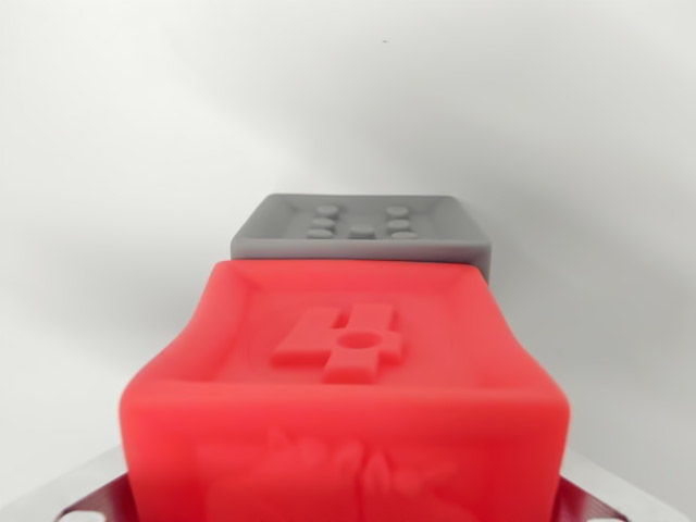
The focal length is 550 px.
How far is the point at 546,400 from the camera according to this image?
0.07m

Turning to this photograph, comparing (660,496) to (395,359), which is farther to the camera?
(660,496)

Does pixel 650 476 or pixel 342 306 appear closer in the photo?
pixel 342 306

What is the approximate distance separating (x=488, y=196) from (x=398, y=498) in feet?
0.36

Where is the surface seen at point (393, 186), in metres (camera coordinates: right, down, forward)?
(0.011, -0.023, 0.163)

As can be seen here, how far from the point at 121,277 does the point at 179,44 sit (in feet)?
0.24

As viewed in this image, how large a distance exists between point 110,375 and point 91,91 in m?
0.09

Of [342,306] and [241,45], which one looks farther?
[241,45]

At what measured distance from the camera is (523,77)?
0.507 ft

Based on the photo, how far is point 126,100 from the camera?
0.16m

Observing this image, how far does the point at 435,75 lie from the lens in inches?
6.09

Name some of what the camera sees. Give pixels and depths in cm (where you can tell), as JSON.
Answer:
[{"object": "grey cube", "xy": [364, 231], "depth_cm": 12.3}, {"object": "plain white desk", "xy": [120, 162], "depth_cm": 16.2}, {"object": "red cube", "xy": [348, 382]}]

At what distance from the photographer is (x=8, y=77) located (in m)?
0.15

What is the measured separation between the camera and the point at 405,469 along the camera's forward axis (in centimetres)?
7.2

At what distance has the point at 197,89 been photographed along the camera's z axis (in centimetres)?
15.6

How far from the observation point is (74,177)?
163 mm

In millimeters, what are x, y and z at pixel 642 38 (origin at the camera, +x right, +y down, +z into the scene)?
(78, -61, 152)

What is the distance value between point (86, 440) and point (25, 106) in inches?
4.31
